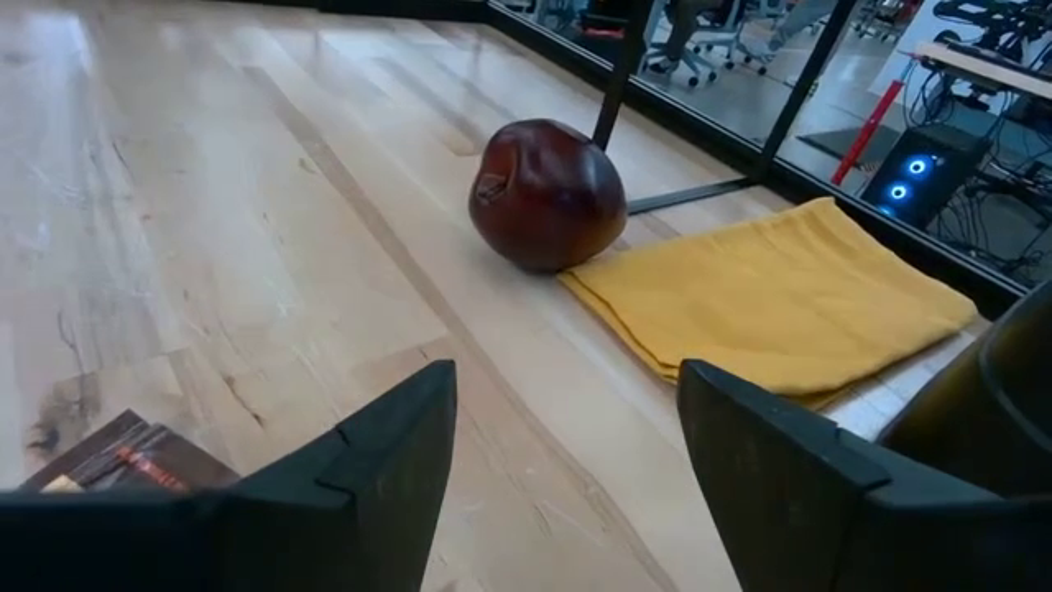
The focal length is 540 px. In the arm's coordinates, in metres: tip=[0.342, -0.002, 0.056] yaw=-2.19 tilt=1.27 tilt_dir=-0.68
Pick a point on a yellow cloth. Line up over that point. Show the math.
Yellow cloth: at (776, 296)
Spot straight below the gripper: (518, 553)
Gap right in the picture ≈ 0.137 m
Gap up in the picture ≈ 0.147 m
Picture right, in the arm's axes = (cos(yaw), sin(yaw)) = (cos(-2.19), sin(-2.19)) = (-0.580, -0.814)
Picture up, in the arm's axes = (-sin(yaw), cos(yaw)) = (0.814, -0.580)
Move = gap right × picture right + gap up × picture up = 0.137 × (-0.580, -0.814) + 0.147 × (0.814, -0.580) = (0.040, -0.197) m
Goal = tip + move = (0.342, -0.002) + (0.040, -0.197) = (0.382, -0.199) m
Distance to move = √(0.040² + (-0.197)²) = 0.201 m
Lined up already (within 0.02 m)? 0.201 ≥ 0.02, so no
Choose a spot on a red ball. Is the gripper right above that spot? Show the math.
Red ball: at (546, 206)
Spot straight below the gripper: (518, 553)
Gap right in the picture ≈ 0.004 m
Gap up in the picture ≈ 0.132 m
Picture right, in the arm's axes = (cos(yaw), sin(yaw)) = (cos(-2.19), sin(-2.19)) = (-0.580, -0.814)
Picture up, in the arm's axes = (-sin(yaw), cos(yaw)) = (0.814, -0.580)
Move = gap right × picture right + gap up × picture up = 0.004 × (-0.580, -0.814) + 0.132 × (0.814, -0.580) = (0.105, -0.080) m
Goal = tip + move = (0.342, -0.002) + (0.105, -0.080) = (0.447, -0.082) m
Distance to move = √(0.105² + (-0.080)²) = 0.132 m
Lined up (within 0.02 m)? 0.132 ≥ 0.02, so no
